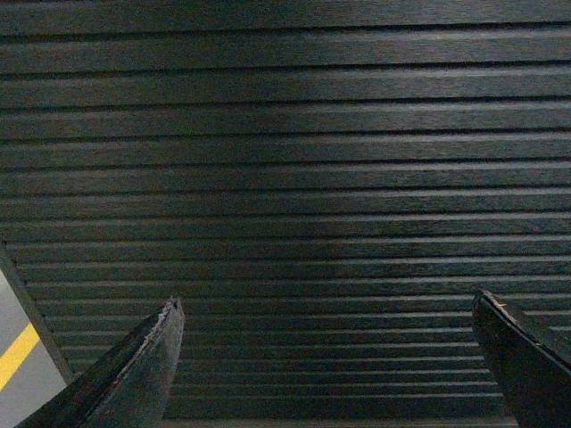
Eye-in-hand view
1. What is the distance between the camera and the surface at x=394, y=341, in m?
0.369 m
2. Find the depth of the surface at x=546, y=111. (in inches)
10.1 in
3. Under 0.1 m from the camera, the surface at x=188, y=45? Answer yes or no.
No
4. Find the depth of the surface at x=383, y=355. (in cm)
37.9 cm
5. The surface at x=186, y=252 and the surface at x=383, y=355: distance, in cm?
22.9 cm
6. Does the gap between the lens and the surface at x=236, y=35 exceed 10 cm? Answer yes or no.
Yes
